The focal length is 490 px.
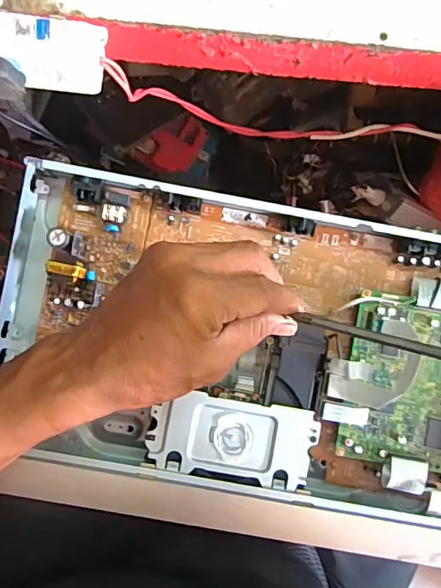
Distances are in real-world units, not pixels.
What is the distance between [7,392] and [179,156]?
0.557 meters

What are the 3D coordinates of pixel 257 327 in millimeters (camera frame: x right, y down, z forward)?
(23, 21, 299)

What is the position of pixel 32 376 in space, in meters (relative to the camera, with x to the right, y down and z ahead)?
(-0.107, 0.048, 0.275)

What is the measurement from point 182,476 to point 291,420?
10.0 cm

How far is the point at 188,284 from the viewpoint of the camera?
0.248 meters

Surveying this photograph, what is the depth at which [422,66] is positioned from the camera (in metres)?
0.385

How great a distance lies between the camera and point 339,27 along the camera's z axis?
0.362 meters

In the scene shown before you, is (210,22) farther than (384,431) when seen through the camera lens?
No

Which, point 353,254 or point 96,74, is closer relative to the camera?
point 96,74

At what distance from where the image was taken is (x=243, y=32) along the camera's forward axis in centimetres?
36.3

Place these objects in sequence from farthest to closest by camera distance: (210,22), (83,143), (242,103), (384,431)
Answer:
1. (83,143)
2. (242,103)
3. (384,431)
4. (210,22)

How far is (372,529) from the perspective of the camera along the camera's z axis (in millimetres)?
391

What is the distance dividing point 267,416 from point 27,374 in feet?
0.649

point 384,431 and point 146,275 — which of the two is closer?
point 146,275

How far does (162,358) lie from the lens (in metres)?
0.260

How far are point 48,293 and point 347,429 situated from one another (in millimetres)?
283

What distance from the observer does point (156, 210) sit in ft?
1.422

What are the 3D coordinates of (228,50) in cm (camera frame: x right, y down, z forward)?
(0.6, -18.5, 37.9)

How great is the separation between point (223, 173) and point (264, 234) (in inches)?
22.04

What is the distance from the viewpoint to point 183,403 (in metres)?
0.393

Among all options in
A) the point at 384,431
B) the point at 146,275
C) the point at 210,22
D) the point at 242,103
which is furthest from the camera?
the point at 242,103

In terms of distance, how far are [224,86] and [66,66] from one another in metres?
0.330

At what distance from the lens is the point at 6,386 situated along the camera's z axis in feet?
0.908
